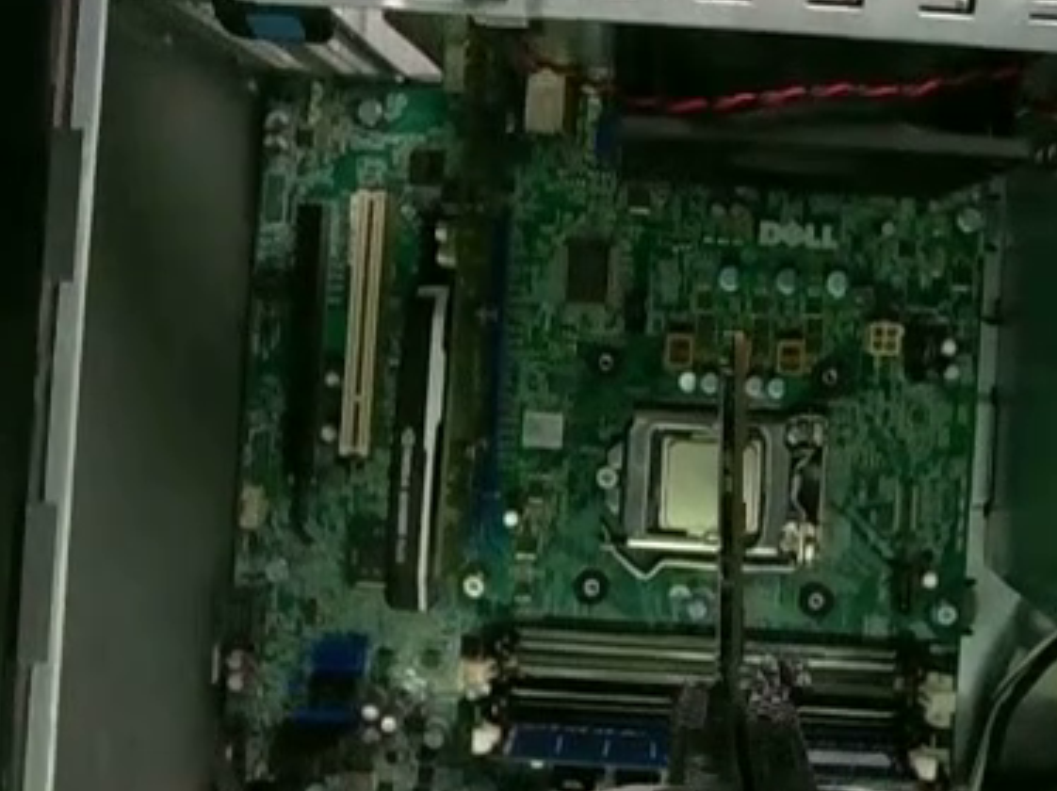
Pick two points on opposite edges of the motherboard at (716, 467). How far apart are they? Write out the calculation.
True size ≈ 24.3 cm
Edges: (247, 431), (971, 487)
Size in the image = sqrt((971 - 247)^2 + (487 - 431)^2) = 726 px
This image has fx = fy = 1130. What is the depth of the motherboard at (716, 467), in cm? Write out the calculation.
Depth = focal length * true size / size in the image = 1130 * 24.3 / 726 = 37.8 cm
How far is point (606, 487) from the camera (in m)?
0.374
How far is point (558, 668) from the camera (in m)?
0.373
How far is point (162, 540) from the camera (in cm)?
29.9
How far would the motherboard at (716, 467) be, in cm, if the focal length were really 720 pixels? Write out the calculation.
Depth = focal length * true size / size in the image = 720 * 24.3 / 726 = 24.1 cm
